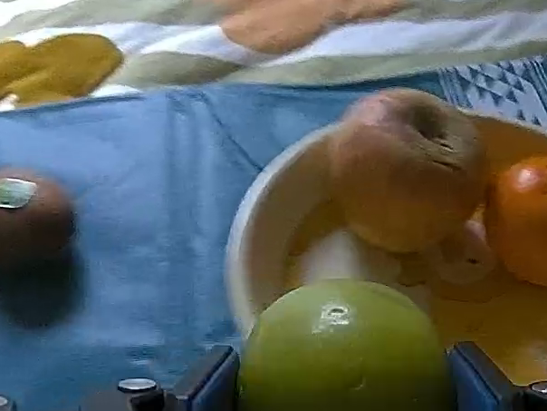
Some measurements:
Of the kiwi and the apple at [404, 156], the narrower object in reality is the kiwi.
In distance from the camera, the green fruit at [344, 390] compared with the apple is closer.
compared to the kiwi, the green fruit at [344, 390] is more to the right in this shot.
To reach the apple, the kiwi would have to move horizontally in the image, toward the right.
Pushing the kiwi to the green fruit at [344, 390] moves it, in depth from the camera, closer
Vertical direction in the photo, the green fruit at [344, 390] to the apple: up.
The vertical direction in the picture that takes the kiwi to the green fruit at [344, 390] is down.
